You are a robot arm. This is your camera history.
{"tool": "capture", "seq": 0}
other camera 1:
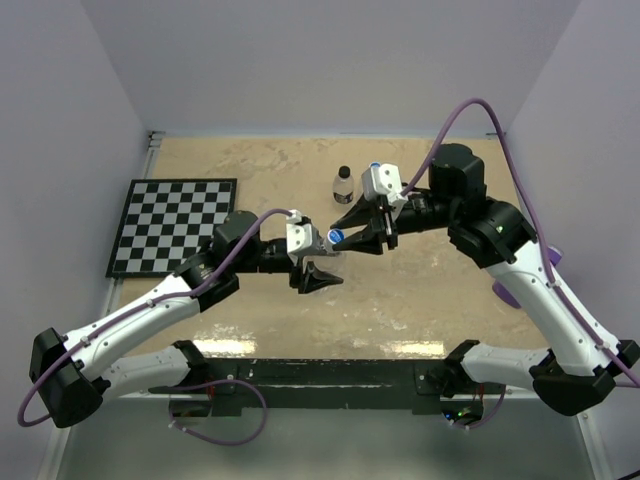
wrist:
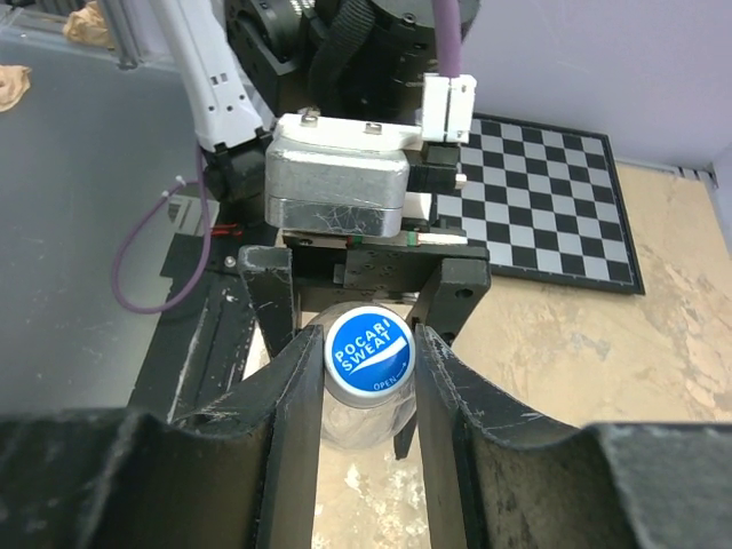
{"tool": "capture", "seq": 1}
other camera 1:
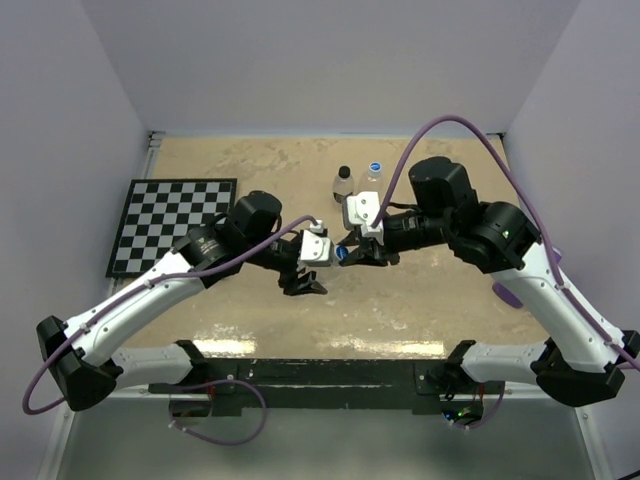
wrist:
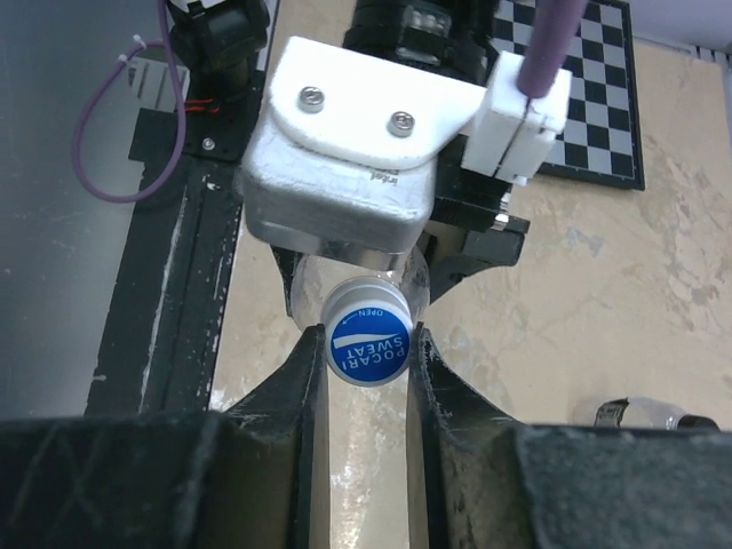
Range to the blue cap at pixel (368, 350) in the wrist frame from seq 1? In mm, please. 130 millimeters
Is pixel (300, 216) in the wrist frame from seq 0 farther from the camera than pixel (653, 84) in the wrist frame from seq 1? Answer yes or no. No
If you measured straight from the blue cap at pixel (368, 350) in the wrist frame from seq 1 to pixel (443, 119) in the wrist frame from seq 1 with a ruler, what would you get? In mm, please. 66 millimeters
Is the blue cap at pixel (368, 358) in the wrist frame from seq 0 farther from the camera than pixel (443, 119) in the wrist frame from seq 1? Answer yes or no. Yes
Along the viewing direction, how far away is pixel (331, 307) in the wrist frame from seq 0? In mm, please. 244 millimeters
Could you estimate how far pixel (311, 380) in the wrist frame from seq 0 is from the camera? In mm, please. 96 millimeters
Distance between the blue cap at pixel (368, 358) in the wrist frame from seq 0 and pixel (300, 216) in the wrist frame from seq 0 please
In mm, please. 46 millimeters
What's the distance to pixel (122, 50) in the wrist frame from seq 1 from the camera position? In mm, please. 519 millimeters
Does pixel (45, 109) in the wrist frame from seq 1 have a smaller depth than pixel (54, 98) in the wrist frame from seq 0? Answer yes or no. Yes
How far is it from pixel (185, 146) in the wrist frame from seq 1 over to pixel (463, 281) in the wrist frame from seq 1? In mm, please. 357 millimeters
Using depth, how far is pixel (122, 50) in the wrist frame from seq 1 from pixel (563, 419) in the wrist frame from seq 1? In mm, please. 675 millimeters
